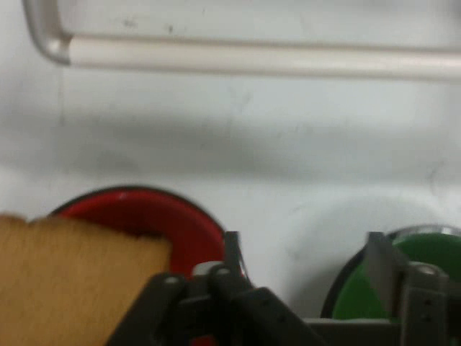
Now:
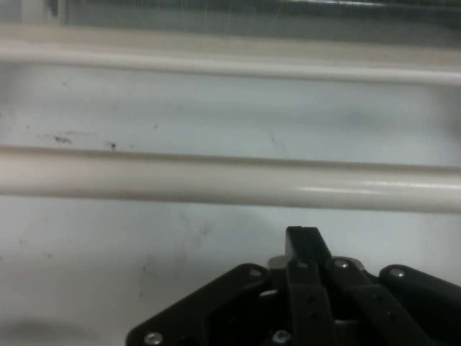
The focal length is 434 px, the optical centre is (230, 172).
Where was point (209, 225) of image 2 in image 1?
[250, 95]
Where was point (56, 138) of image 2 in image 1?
[125, 21]
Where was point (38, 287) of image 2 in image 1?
[129, 138]
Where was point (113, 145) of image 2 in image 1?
[170, 28]
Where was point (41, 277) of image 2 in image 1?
[130, 131]
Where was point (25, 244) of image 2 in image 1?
[114, 107]
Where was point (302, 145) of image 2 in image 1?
[326, 27]
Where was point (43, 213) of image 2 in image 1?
[124, 84]
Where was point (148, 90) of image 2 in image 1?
out of view
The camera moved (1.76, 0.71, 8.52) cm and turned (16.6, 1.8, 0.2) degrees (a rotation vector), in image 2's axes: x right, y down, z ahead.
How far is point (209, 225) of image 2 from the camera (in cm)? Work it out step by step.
Same point in image 1: (250, 95)
Lens distortion: small
Without the rotation = (250, 95) rotated by (-16.6, -1.8, -0.2) degrees = (236, 222)
Parallax in x = 236 - 209 = 27 px
Pixels from centre = 236 - 230 = 6 px
Depth = (focal length × move right - pixels from centre × move ahead) / parallax = (434 × 1.76 - 6 × 8.52) / 27 = (763.84 - 51.12) / 27 = 712.72 / 27 = 26.4 cm
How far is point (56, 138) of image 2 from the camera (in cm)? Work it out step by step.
Same point in image 1: (125, 21)
Lens distortion: small
Without the rotation = (125, 21) rotated by (-16.6, -1.8, -0.2) degrees = (116, 152)
Parallax in x = 116 - 56 = 60 px
Pixels from centre = 116 - 230 = -114 px
Depth = (focal length × move right - pixels from centre × move ahead) / parallax = (434 × 1.76 - (-114) × 8.52) / 60 = (763.84 - (-971.28)) / 60 = 1735.12 / 60 = 28.9 cm
